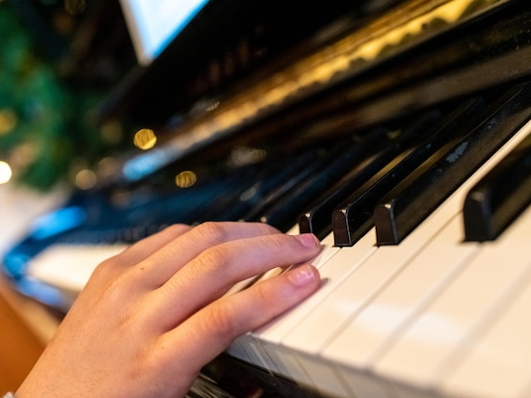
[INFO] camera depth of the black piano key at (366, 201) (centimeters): 39
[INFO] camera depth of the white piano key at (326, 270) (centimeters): 37
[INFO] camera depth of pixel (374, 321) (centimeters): 31
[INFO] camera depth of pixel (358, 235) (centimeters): 38
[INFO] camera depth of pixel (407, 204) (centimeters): 36
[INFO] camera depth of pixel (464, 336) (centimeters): 28
